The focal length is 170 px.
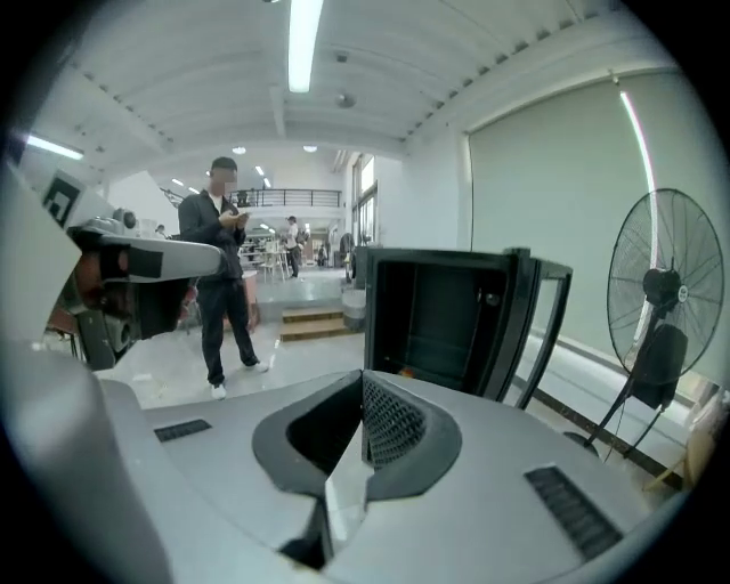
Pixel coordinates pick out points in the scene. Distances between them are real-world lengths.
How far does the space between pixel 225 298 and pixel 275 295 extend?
1.751 meters

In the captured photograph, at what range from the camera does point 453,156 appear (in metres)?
1.562

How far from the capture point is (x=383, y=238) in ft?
11.135

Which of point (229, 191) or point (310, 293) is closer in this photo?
point (229, 191)

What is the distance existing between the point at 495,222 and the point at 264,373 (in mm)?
2611

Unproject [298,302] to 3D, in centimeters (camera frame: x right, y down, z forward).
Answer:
(-98.5, 21.8, 248.9)

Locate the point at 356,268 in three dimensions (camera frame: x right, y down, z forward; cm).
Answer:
(-12.3, -32.9, 284.4)

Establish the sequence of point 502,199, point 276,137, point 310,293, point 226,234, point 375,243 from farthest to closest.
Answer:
point 375,243 → point 310,293 → point 276,137 → point 502,199 → point 226,234

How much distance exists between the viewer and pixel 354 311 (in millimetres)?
2049

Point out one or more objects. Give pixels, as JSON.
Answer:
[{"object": "black fridge", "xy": [445, 321]}]

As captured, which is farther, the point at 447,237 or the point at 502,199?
the point at 447,237

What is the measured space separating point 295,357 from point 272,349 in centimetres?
33.4

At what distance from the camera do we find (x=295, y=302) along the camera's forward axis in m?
2.476

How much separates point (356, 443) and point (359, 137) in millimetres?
3353

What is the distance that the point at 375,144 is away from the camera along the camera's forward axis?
216.1cm

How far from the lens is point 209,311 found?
88.9 cm

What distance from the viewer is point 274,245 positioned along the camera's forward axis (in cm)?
384.4

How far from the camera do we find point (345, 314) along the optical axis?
6.984 feet
